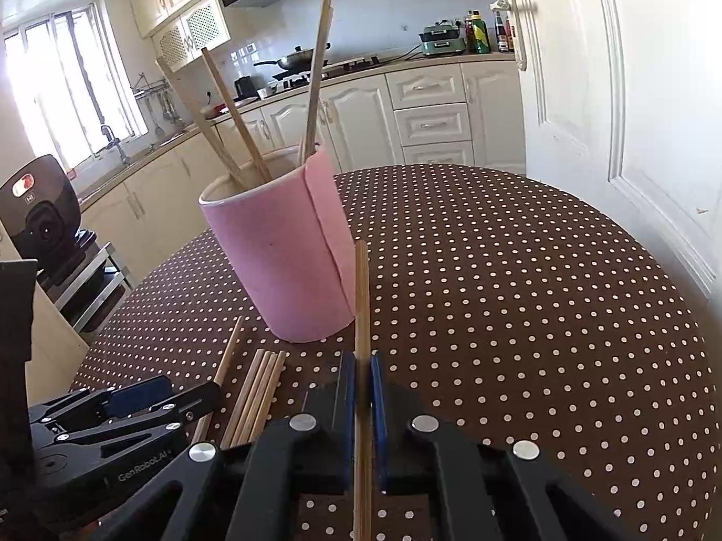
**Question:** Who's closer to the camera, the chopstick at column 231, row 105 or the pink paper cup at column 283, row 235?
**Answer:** the pink paper cup

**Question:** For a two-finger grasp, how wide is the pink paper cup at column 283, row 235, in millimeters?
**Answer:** 76 millimeters

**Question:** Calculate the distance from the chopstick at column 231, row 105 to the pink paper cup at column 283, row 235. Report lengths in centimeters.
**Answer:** 12.7 centimeters

